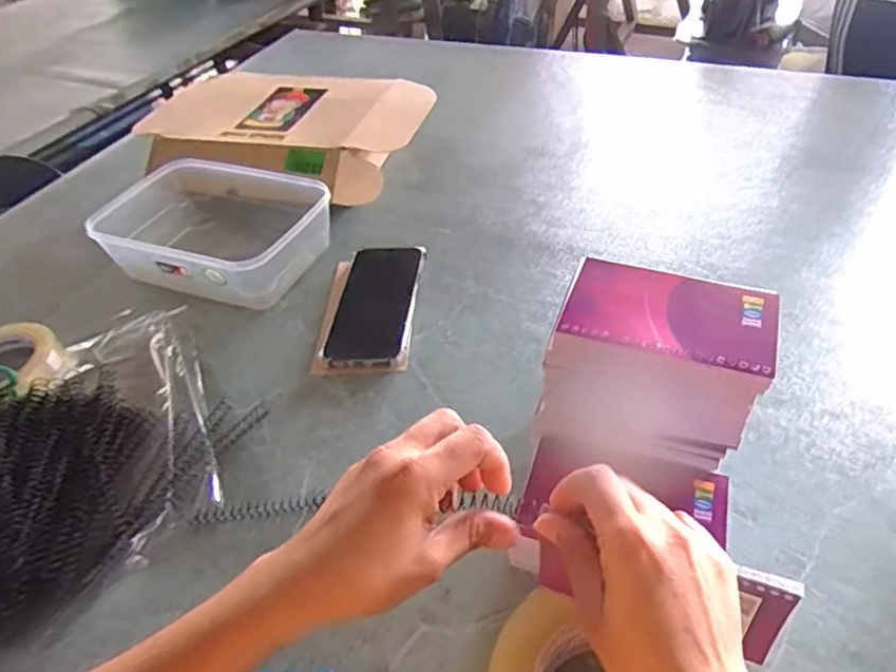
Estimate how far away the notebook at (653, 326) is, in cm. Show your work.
Endpoints: (569, 290), (778, 336)
True span ≈ 13.9 cm
Span in pixels = sqrt((778 - 569)^2 + (336 - 290)^2) = 214 px
Focal length ≈ 630 px
Distance = focal length * true span / span in pixels = 630 * 13.9 / 214 = 40.9 cm
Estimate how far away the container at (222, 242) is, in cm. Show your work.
Endpoints: (96, 212), (320, 256)
True span ≈ 25.0 cm
Span in pixels = sqrt((320 - 96)^2 + (256 - 212)^2) = 228 px
Distance = focal length * true span / span in pixels = 630 * 25.0 / 228 = 69.1 cm
